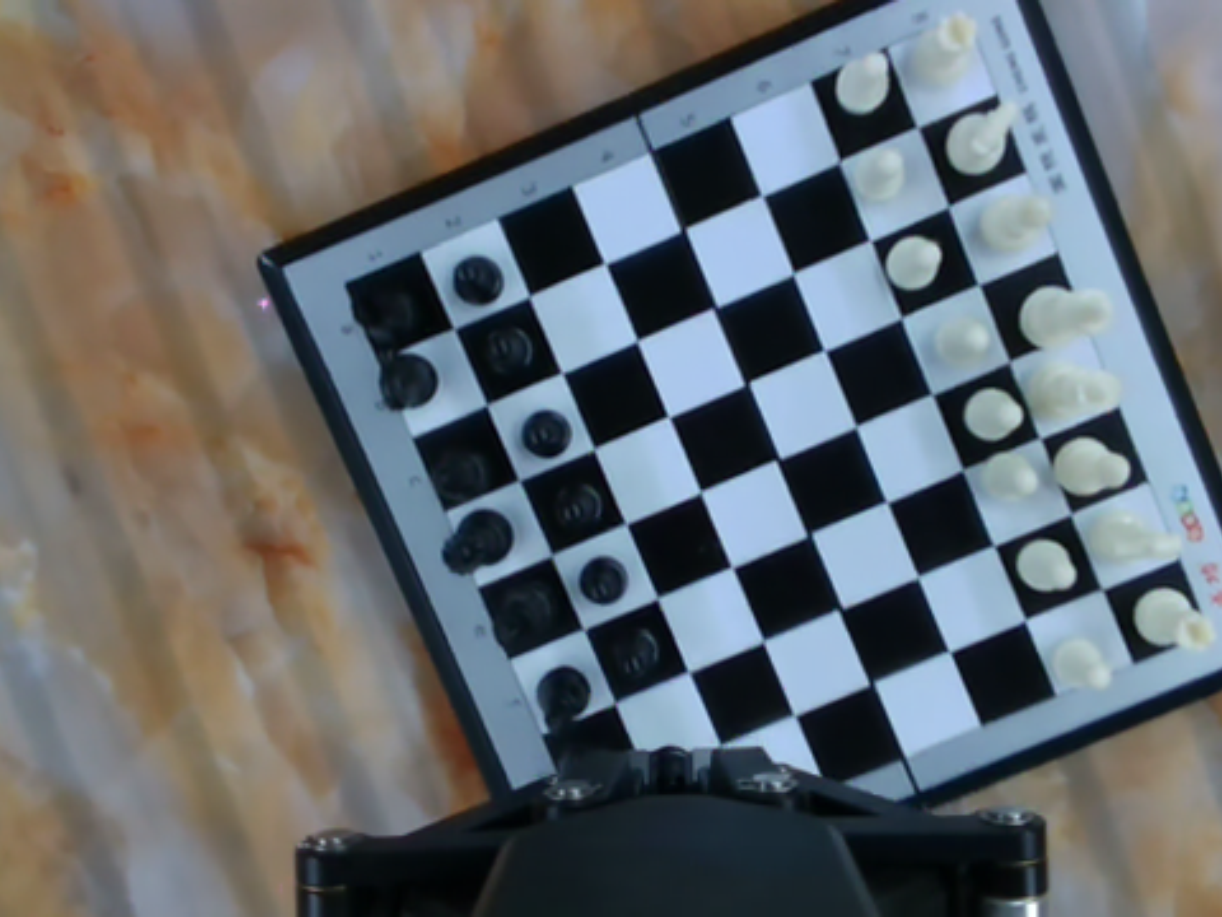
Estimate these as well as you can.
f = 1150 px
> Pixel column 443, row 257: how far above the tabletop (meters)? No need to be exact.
0.02 m
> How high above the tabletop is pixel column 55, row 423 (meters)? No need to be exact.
0.00 m
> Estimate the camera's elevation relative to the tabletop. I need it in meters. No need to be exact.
0.33 m
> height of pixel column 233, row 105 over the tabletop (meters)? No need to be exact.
0.00 m
